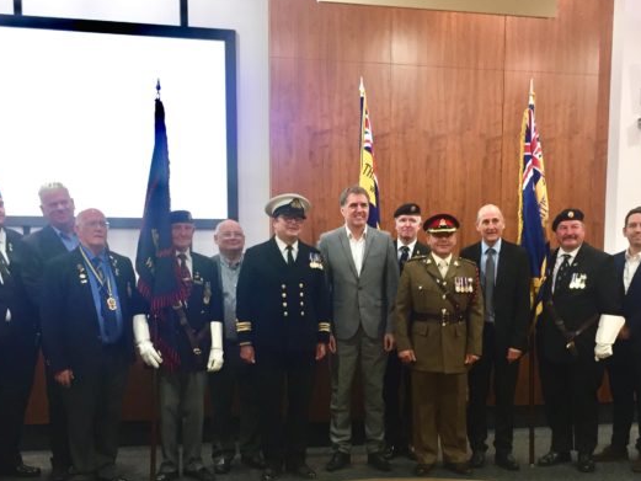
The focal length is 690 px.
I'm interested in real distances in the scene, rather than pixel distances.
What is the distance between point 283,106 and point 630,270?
9.70 feet

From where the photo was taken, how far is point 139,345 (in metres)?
3.94

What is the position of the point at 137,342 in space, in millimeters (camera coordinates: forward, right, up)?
(3982, -1045, -586)

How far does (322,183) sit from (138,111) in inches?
62.2

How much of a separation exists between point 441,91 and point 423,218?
1082 millimetres

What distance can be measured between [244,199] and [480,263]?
221 cm

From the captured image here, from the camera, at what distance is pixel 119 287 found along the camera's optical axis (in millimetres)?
4069

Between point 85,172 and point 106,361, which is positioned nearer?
point 106,361

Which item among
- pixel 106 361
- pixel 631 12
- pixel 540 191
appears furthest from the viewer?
pixel 631 12

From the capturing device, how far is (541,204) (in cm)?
497

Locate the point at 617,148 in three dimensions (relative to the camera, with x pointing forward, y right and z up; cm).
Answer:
(618, 270, 84)

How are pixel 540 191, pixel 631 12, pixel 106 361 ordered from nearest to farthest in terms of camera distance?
pixel 106 361, pixel 540 191, pixel 631 12

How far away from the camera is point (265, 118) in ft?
18.9

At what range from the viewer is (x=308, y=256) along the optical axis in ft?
13.8

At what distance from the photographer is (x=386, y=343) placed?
4.29 meters

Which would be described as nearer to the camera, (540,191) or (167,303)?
(167,303)

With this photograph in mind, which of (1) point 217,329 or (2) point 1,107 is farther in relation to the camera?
(2) point 1,107

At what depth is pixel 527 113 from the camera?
17.0ft

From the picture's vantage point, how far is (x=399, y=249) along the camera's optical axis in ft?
15.4

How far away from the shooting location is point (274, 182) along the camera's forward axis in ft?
18.8

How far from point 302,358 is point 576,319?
5.66 ft

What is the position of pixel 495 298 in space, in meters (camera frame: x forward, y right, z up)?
(4.30, 1.11, -0.37)

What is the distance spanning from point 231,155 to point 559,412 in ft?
10.5
